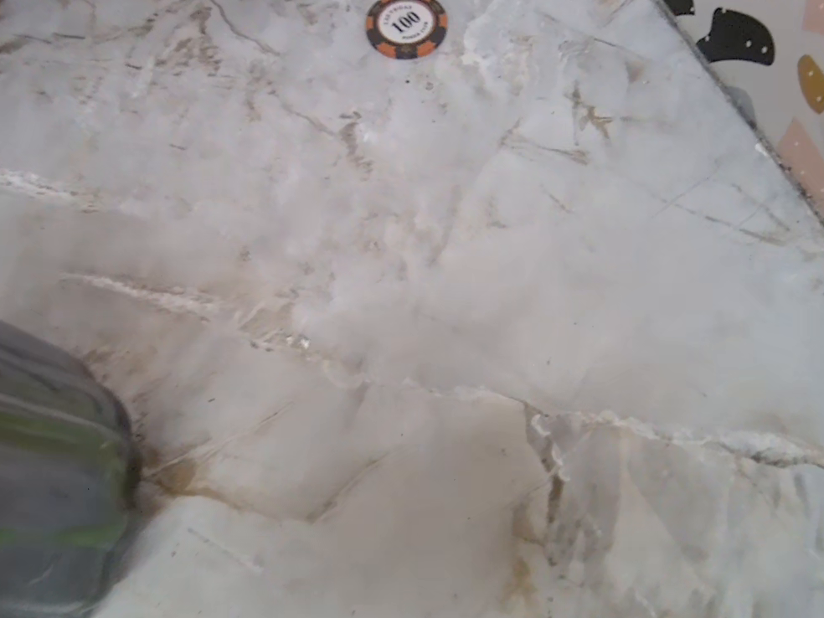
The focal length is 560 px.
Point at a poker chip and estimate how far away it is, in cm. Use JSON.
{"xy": [408, 15], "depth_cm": 27.5}
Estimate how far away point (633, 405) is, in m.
0.207
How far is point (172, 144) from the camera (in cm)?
25.2
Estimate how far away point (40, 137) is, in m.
0.255
